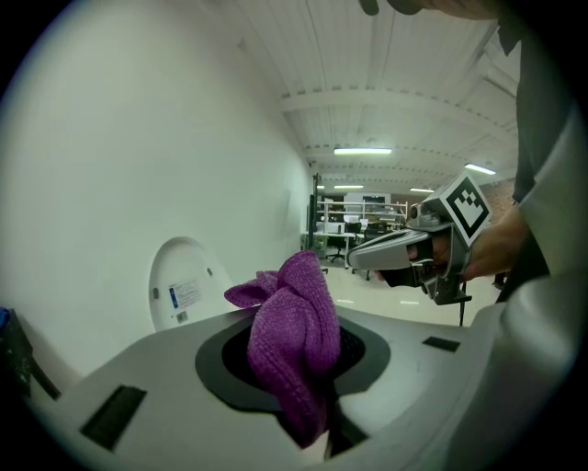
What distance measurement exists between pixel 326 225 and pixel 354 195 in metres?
2.090

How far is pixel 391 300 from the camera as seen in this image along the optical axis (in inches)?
62.63

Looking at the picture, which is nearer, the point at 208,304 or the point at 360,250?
the point at 360,250

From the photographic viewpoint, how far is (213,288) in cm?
57.8

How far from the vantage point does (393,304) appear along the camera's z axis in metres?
1.489

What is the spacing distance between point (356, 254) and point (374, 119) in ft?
11.596

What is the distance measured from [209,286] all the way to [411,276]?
0.708 metres

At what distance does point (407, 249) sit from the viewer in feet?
0.420

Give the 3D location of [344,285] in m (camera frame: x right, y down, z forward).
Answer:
(0.854, 0.866, 2.160)

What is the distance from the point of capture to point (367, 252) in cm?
16.3

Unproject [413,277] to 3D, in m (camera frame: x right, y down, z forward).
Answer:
(0.172, 0.062, 0.157)

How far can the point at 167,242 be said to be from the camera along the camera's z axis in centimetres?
40.1

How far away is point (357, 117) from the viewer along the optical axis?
2.210 metres

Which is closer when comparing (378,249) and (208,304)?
(378,249)

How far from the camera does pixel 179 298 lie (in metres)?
0.407

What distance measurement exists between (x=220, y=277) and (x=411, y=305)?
2196 millimetres

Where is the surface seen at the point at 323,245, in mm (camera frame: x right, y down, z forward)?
(675, 254, 3069)

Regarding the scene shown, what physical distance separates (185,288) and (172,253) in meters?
0.146

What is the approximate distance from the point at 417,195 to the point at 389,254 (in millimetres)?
6615

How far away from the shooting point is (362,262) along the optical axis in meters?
0.168
